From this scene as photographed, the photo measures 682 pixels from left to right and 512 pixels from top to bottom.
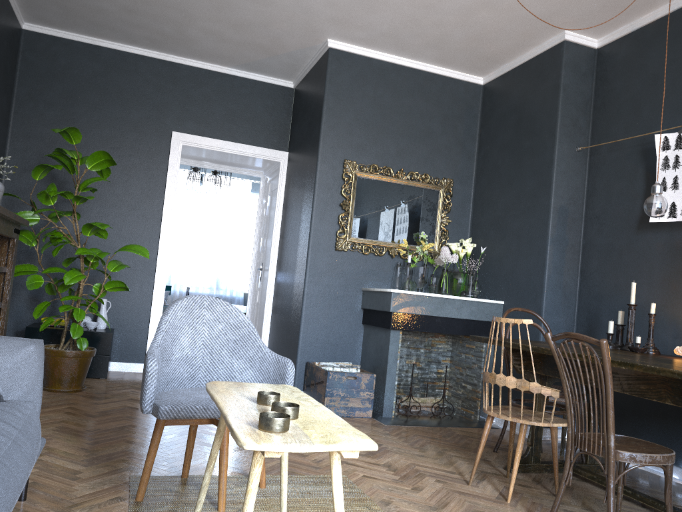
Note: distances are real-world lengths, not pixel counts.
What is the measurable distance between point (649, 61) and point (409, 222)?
2.13 metres

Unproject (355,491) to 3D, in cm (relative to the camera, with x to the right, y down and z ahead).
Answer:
(7, 102, 267)

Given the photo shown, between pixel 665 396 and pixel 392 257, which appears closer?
pixel 665 396

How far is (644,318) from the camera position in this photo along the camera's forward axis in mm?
3810

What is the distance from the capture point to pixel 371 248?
5.02m

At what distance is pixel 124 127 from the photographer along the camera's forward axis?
18.0 ft

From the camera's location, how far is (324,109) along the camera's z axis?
4.93m

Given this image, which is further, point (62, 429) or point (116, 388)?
point (116, 388)

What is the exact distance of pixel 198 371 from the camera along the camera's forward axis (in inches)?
103

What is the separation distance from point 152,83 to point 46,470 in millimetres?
4028

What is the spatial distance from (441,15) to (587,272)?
2169mm

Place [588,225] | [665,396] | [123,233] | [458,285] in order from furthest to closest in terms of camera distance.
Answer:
[123,233] → [458,285] → [588,225] → [665,396]

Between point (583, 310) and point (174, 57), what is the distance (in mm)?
4280

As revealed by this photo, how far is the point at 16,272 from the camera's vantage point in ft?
14.4

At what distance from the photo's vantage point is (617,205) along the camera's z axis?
13.6 feet

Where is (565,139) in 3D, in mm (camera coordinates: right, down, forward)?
(1673, -940, 4396)

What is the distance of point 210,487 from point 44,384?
231cm

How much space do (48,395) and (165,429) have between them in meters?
1.18

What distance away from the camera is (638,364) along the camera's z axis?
7.49 feet

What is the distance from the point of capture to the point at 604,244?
166 inches

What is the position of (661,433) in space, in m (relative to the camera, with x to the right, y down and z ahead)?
(1.95, 1.02, 3.59)

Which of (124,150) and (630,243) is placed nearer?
(630,243)

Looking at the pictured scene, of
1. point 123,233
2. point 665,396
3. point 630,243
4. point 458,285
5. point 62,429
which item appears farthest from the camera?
point 123,233
